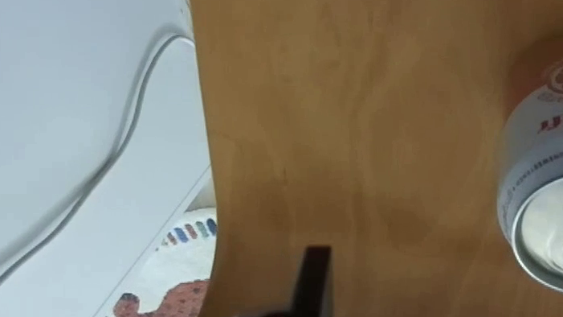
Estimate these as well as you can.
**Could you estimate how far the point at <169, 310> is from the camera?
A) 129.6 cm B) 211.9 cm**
A

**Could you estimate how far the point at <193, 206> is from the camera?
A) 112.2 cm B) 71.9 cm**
A

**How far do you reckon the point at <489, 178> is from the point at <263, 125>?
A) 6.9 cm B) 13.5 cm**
B

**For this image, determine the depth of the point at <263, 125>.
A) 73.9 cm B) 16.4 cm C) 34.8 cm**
C

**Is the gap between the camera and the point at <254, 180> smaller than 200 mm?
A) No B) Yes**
A

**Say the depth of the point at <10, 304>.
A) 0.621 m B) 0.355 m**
A

